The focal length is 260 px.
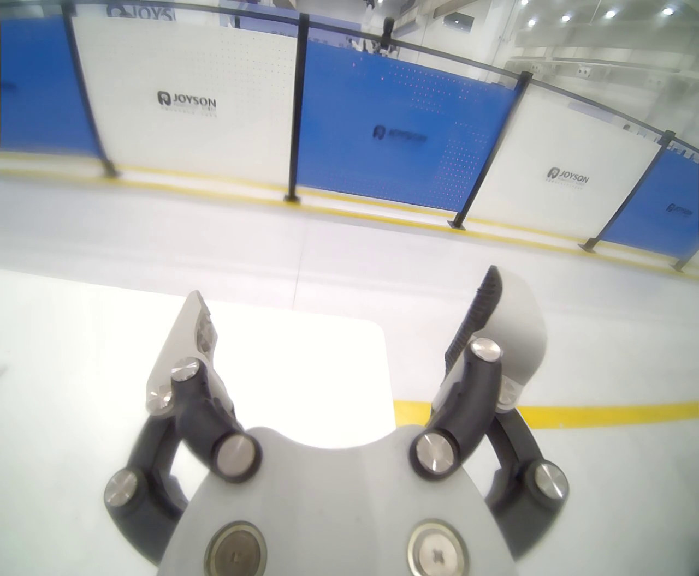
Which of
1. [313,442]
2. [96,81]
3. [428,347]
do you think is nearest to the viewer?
[313,442]

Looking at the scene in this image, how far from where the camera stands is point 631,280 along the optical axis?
82.33 inches

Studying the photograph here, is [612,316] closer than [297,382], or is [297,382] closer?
[297,382]

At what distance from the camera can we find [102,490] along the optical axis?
0.848ft

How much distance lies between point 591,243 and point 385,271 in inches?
89.16

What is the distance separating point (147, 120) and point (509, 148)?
102.34 inches

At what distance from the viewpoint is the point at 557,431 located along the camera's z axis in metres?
1.093

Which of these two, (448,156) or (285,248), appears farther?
(448,156)

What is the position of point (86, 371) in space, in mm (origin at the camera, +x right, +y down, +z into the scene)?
(-362, 129, 344)

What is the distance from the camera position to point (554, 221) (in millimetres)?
2287

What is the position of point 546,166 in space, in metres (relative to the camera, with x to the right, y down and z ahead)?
(1.569, -0.879, 1.958)

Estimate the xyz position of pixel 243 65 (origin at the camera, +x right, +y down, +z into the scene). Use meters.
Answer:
(-0.630, -1.320, 1.550)

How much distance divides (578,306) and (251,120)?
2.577m

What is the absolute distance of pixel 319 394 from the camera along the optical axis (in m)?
0.384

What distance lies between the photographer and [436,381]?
45.34 inches

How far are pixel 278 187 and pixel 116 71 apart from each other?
124.1 centimetres

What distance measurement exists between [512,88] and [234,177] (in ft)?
6.752

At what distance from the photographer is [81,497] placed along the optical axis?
249 mm

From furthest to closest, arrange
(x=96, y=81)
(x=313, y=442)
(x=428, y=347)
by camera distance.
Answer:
1. (x=96, y=81)
2. (x=428, y=347)
3. (x=313, y=442)

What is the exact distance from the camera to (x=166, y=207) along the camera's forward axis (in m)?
1.716

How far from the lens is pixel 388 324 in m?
1.331

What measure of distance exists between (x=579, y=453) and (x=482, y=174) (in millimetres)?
1841
